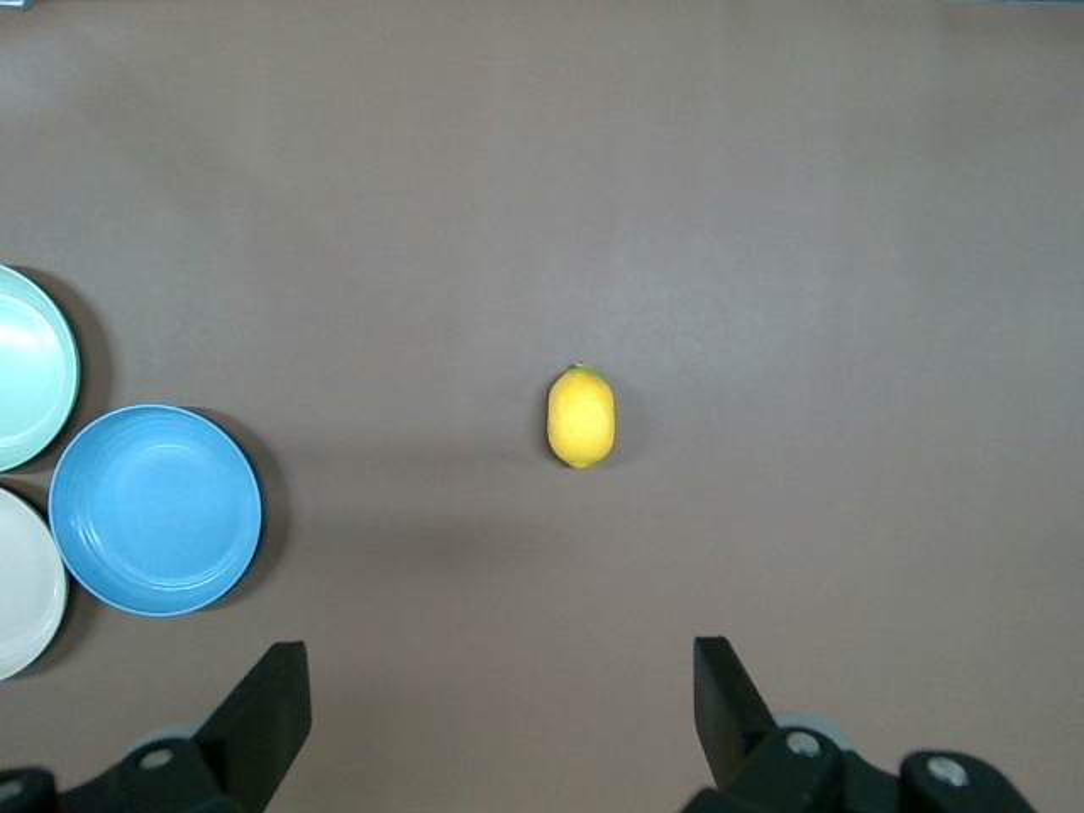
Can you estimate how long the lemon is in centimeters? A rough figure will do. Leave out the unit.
9
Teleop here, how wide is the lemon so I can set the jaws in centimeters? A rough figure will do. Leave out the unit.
6
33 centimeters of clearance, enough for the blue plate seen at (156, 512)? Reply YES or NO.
YES
